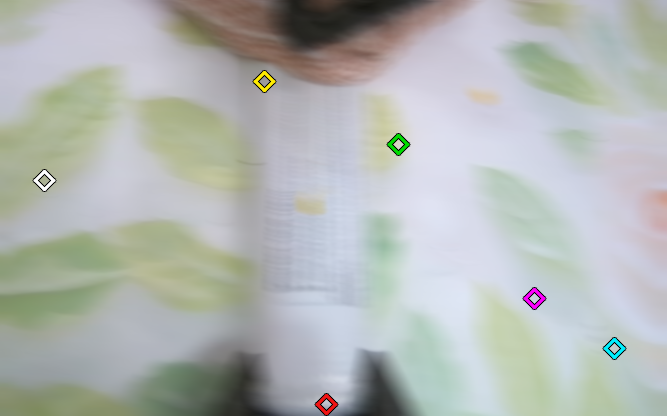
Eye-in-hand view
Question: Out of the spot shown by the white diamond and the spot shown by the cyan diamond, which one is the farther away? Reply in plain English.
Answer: Looks like the spot shown by the cyan diamond.

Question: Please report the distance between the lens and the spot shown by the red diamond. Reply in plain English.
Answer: 82 mm or so.

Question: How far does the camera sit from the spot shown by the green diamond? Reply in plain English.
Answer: The spot shown by the green diamond sits about 134 mm away.

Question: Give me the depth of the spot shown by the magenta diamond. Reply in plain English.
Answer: About 129 mm from the camera.

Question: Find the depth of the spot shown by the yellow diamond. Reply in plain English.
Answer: I'd say 121 mm.

